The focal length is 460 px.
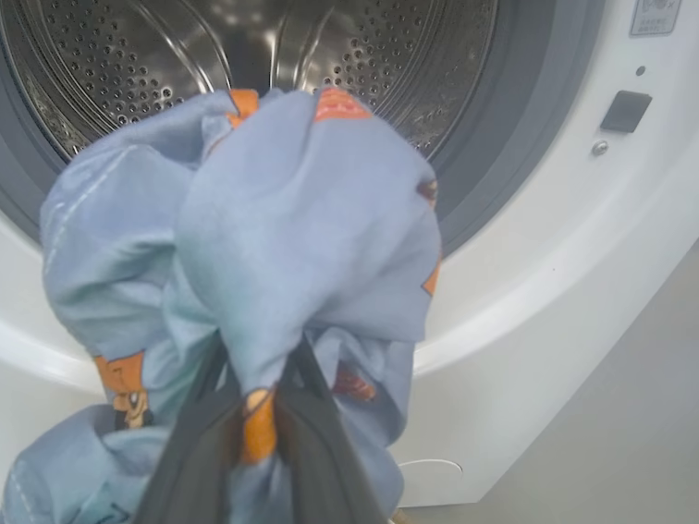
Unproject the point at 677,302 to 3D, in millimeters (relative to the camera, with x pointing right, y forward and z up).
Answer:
(660, 1021, -82)

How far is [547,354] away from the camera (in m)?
0.371

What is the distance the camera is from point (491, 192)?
10.98 inches

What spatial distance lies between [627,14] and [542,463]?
552mm

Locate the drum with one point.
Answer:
(123, 37)

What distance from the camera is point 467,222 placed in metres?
0.290

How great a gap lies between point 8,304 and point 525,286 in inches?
13.30

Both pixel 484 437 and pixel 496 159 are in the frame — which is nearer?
pixel 496 159

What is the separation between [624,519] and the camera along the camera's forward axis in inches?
22.94

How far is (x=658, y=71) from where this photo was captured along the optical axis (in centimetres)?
25.5

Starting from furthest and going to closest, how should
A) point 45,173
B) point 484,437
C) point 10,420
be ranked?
point 484,437, point 10,420, point 45,173

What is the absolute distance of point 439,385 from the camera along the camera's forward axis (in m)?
0.368

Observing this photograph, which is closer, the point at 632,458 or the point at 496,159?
the point at 496,159

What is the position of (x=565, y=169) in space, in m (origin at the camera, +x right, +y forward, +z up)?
(0.124, 0.284, 0.054)

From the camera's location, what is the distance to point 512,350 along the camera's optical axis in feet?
1.177

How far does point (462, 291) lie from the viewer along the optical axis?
33.2 centimetres

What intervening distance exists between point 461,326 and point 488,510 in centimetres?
32.4

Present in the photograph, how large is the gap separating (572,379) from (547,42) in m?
0.278
